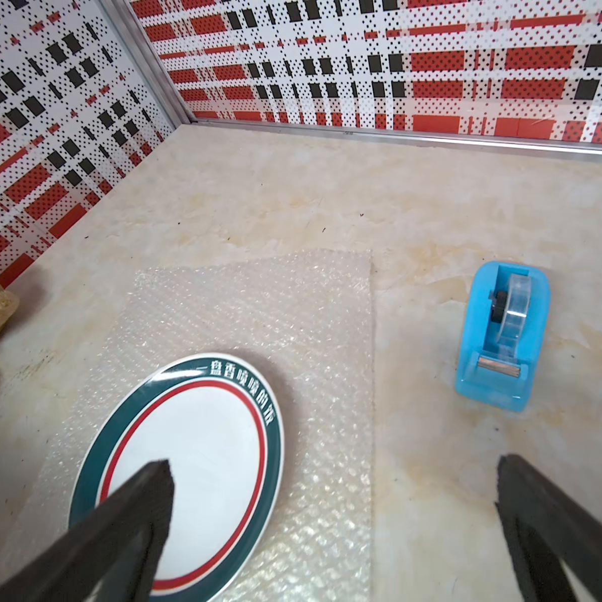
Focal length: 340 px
Suppose a sheet of paper hides the photo's right half. Would most of the blue tape dispenser be hidden?
Options: no | yes
yes
If you were moving the blue tape dispenser instead, would you move it left or right, as the camera sees it, to put it dead centre?
Options: right | left
left
If the camera had to face away from the plate located at (x=200, y=417), which way would it rotate, left or right?
Options: left | right
right
